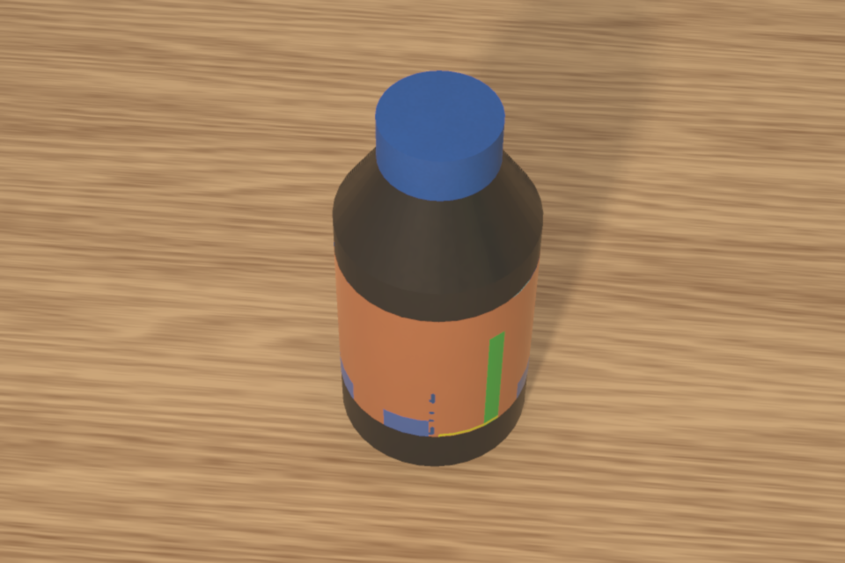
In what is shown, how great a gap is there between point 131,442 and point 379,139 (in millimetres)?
128

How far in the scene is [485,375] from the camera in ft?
1.27

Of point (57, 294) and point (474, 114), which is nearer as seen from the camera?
point (474, 114)

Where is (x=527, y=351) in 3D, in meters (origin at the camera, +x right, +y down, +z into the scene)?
(0.028, 0.019, 0.403)

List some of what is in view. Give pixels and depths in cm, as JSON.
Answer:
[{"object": "bottle", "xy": [436, 274], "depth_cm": 35.5}]

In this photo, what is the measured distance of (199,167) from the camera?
48.7cm

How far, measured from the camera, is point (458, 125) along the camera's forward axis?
34.6cm

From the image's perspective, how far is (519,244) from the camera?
1.188 feet

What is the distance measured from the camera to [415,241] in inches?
13.91

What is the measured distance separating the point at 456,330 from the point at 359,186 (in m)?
0.04

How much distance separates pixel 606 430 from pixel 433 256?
3.85 inches

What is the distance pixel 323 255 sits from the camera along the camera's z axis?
1.521 ft

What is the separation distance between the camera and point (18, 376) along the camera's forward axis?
1.423 feet

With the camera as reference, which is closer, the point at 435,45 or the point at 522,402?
the point at 522,402

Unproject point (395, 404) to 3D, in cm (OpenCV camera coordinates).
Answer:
(-0.7, 3.2, 39.6)

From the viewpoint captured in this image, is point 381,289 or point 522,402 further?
point 522,402

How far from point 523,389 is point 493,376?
2.8 centimetres

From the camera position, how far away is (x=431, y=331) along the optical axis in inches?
14.49
